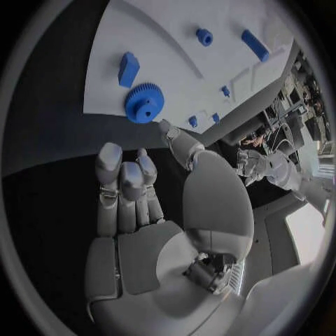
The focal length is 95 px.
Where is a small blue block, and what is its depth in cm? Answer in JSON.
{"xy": [128, 69], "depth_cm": 6.0}
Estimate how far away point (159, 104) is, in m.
0.135
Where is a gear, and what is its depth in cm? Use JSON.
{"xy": [145, 103], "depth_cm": 11.8}
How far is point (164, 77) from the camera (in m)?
0.109
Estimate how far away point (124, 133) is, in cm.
18.1
